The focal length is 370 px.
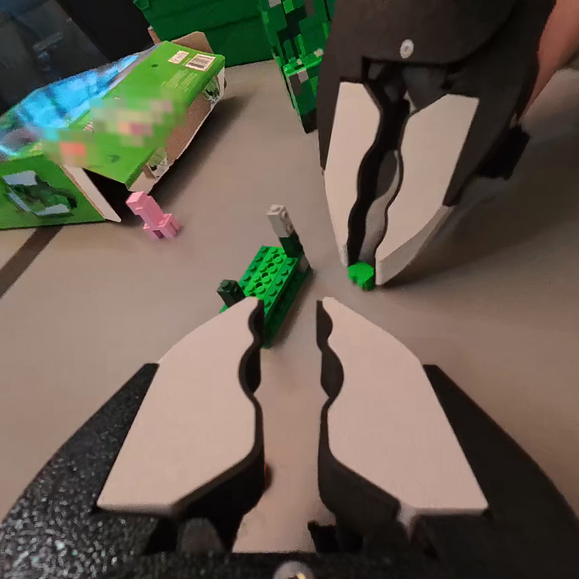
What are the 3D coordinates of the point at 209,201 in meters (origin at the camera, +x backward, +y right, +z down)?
(-0.343, -0.072, -0.076)

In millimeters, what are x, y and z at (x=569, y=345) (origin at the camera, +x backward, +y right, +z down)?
(-156, 120, 25)

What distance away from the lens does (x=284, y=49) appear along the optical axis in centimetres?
34.4

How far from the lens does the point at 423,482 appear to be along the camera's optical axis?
6.3cm

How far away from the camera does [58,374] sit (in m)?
0.26

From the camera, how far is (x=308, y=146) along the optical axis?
34.8 centimetres

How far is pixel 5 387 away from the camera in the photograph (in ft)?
0.88

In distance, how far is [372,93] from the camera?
179 millimetres

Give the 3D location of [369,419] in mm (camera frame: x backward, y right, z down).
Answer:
(-76, 17, 28)

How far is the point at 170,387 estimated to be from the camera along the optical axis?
8.5 centimetres

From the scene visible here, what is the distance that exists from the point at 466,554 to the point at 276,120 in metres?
0.41

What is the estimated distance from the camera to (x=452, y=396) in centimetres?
8.3

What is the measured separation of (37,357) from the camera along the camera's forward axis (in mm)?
278

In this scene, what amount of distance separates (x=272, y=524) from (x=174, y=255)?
0.725 feet

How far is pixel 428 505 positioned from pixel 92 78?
568 mm
